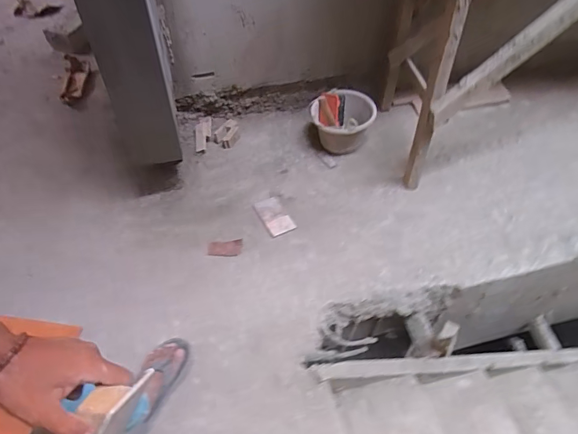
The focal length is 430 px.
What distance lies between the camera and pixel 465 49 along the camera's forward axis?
176.7 cm

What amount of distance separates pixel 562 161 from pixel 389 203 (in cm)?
68.5

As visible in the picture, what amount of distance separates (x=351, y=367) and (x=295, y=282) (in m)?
0.285

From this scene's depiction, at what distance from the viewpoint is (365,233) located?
1404 mm

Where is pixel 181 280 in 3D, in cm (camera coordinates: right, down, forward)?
(-33.2, 19.6, 131.0)

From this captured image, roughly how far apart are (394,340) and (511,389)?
421mm

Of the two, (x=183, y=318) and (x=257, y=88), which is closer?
(x=183, y=318)

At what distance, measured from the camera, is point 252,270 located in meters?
1.319

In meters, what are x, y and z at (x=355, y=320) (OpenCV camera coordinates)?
(0.201, 0.316, 1.312)

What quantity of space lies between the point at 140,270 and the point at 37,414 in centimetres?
98.0

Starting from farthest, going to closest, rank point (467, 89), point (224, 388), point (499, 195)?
1. point (499, 195)
2. point (467, 89)
3. point (224, 388)

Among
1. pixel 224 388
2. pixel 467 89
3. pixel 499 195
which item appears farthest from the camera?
pixel 499 195

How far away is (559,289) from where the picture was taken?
57.87 inches

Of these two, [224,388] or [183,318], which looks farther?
[183,318]

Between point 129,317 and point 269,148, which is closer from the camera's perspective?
point 129,317

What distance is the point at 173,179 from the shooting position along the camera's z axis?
1451mm

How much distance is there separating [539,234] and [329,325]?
2.432 ft

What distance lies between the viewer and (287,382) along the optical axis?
44.02 inches

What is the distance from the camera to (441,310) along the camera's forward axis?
1374mm

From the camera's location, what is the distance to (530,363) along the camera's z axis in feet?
4.955

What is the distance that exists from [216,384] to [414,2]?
136.4 cm

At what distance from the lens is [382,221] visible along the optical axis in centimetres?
143.4

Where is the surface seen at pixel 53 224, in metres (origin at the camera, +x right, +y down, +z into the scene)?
(-0.785, 0.026, 1.400)
